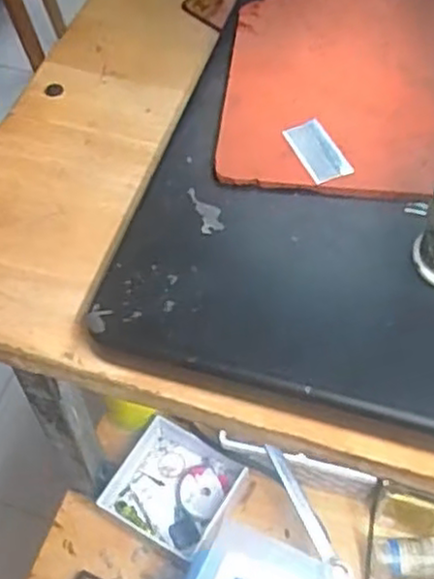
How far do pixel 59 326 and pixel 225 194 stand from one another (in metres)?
0.099

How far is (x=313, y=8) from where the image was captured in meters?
0.407

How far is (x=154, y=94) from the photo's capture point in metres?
0.409

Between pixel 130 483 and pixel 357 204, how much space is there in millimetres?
445

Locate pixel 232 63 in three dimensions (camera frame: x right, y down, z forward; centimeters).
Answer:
(0.8, -12.1, 38.5)

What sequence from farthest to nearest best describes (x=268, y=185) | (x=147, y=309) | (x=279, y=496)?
(x=279, y=496) → (x=268, y=185) → (x=147, y=309)

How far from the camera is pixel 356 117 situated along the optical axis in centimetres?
36.1

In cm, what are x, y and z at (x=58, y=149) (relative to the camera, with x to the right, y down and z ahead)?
(-8.7, -7.7, 39.1)

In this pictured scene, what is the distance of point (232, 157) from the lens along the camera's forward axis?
0.347m

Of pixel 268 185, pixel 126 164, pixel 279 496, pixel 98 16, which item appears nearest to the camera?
pixel 268 185

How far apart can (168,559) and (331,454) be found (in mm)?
401

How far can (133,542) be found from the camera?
2.167ft

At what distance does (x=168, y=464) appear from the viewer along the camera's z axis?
2.300 feet

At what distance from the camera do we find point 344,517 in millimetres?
681

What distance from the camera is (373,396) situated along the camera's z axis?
28.1cm

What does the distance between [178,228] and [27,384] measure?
0.239 metres

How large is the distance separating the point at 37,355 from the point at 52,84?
17.9 cm

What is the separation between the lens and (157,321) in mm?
302

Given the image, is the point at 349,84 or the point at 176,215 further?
the point at 349,84

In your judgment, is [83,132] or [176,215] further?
[83,132]

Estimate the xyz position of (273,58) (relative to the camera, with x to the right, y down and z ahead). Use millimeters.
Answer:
(31, -125, 390)

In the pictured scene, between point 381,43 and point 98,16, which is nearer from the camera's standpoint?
point 381,43
